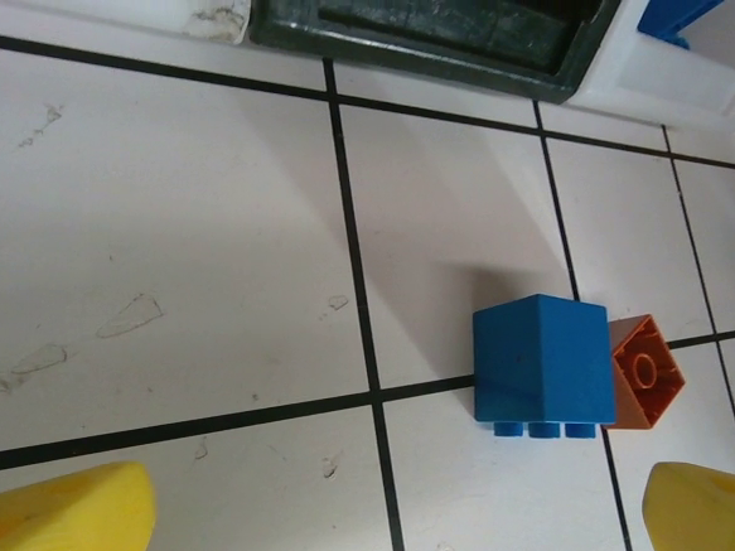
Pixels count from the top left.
Judging by the photo, are the gripper fingertips left of the black container at (525, 47) or right of it?
=> Left
To drag the black container at (525, 47) across to the blue brick at (541, 347), does it go up or down in the image?
=> Down
Would the fingertips overshoot the black container at (525, 47) if the gripper advanced 62 mm? Answer yes or no.
=> No
